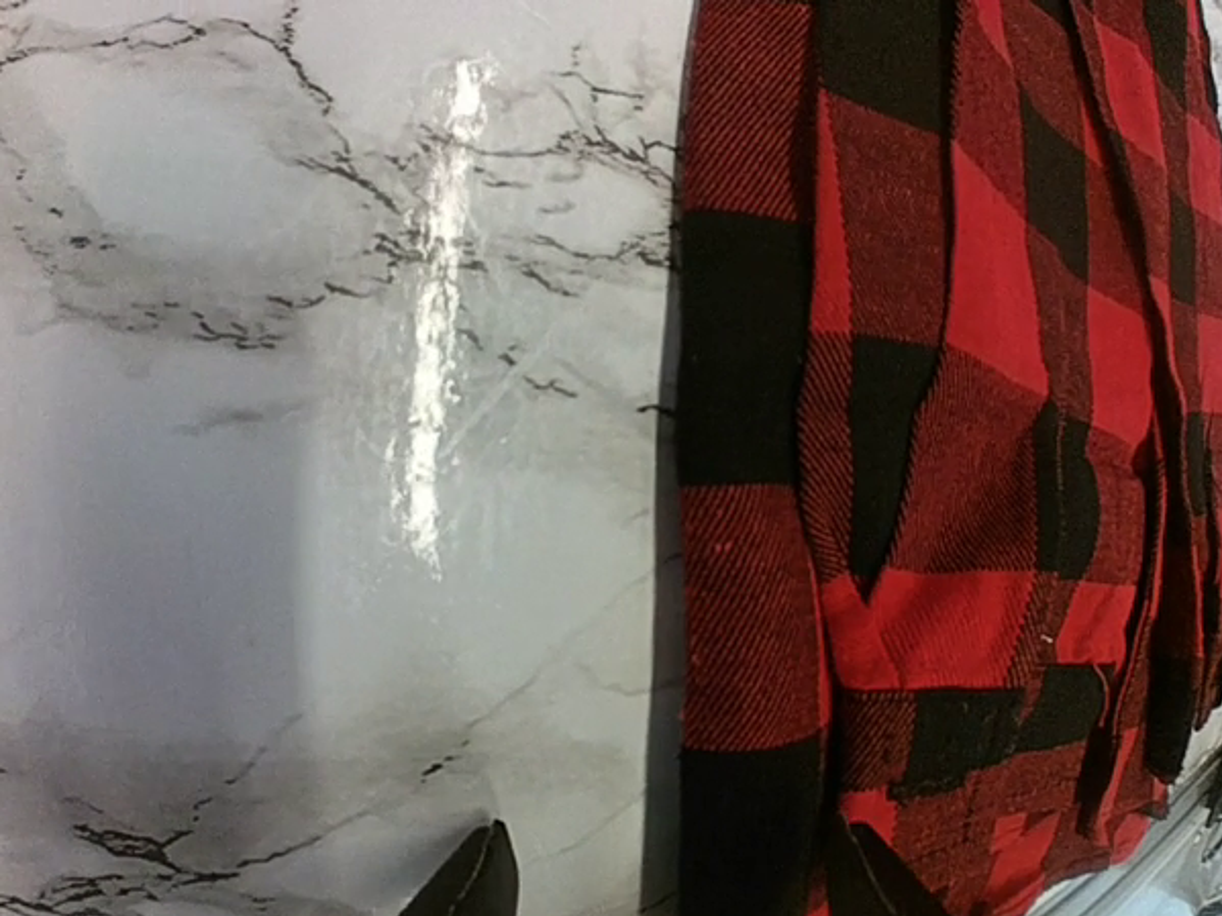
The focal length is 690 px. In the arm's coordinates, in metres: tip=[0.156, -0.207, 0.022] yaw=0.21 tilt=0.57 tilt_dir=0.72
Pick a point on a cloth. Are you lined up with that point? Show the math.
Cloth: pixel (963, 304)
Going straight down, the gripper lands at: (626, 812)
Gap right in the picture ≈ 0.056 m
Gap up in the picture ≈ 0.082 m
Picture right, in the arm's axes = (cos(yaw), sin(yaw)) = (cos(0.21), sin(0.21)) = (0.978, 0.208)
Picture up, in the arm's axes = (-sin(yaw), cos(yaw)) = (-0.208, 0.978)
Move = gap right · picture right + gap up · picture up = 0.056 · (0.978, 0.208) + 0.082 · (-0.208, 0.978) = (0.038, 0.092) m
Target = tip + move = (0.156, -0.207) + (0.038, 0.092) = (0.194, -0.115) m
Length of the move = √(0.038² + 0.092²) = 0.100 m
Lined up (within 0.02 m)? 0.100 ≥ 0.02, so no
